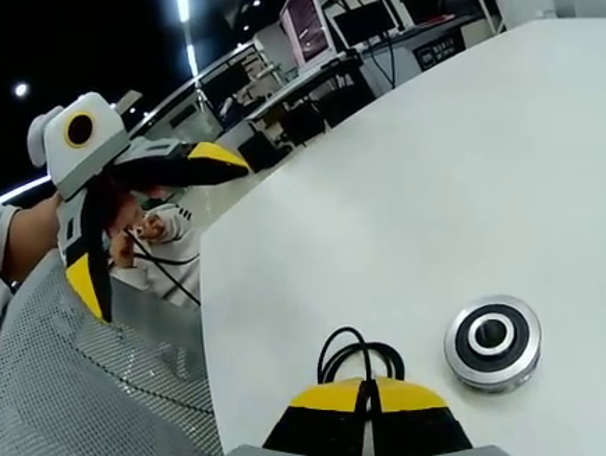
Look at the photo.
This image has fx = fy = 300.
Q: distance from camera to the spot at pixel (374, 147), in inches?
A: 14.2
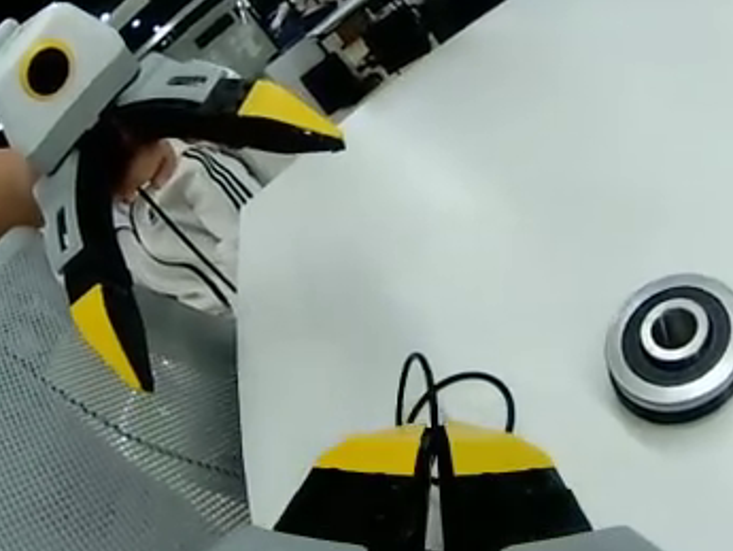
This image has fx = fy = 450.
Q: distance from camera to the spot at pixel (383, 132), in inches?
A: 15.9
